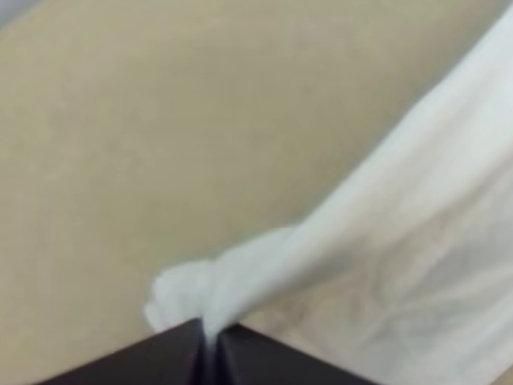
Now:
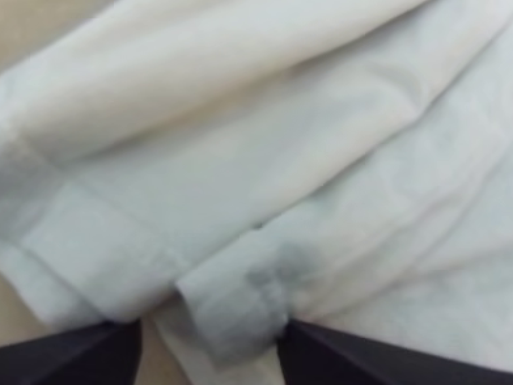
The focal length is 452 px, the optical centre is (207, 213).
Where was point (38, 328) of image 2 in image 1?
[149, 328]
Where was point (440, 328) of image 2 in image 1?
[381, 351]
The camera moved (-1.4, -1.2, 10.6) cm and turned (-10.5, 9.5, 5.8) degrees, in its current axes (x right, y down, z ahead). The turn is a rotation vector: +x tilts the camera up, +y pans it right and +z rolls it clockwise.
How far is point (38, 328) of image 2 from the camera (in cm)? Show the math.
Same point in image 1: (149, 328)
Lens distortion: too large to triangulate
Depth by eye: about 13.5 cm
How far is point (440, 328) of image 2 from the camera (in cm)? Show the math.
Same point in image 1: (381, 351)
Lens distortion: too large to triangulate
Depth by eye: about 11.7 cm
